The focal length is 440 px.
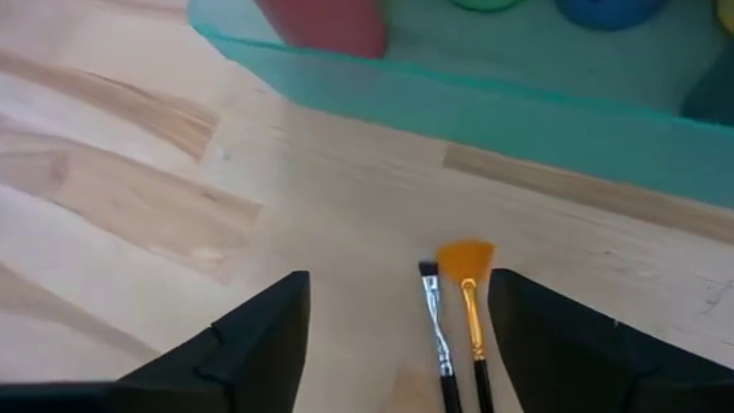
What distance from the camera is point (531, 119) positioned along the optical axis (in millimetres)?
146

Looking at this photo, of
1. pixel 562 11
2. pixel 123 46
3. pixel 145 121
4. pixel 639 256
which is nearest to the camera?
pixel 639 256

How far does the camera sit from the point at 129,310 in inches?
9.19

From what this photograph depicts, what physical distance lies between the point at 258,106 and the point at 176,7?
104 mm

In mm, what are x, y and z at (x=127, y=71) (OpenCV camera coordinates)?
(-154, -86, 280)

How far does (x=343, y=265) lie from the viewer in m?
0.206

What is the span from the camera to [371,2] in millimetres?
202

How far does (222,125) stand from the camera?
247mm

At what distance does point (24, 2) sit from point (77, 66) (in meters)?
0.092

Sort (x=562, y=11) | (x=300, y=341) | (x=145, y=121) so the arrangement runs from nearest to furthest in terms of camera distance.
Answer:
(x=300, y=341), (x=562, y=11), (x=145, y=121)

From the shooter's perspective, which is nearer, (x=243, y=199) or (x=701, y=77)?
(x=701, y=77)

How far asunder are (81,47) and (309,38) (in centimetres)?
20.5

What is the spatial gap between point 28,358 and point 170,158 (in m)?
0.139

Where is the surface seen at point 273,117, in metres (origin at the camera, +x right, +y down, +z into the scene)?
(-0.051, -0.048, 0.239)

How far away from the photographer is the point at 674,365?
60mm

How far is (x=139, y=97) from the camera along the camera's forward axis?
27.2 cm

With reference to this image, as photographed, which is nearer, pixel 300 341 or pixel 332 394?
pixel 300 341

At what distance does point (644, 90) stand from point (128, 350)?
278 millimetres

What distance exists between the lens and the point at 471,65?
214 millimetres

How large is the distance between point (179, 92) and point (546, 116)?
0.213 meters

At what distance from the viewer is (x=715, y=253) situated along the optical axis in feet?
0.538

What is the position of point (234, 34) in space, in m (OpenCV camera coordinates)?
(-0.056, -0.073, 0.187)

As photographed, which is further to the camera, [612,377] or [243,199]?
[243,199]
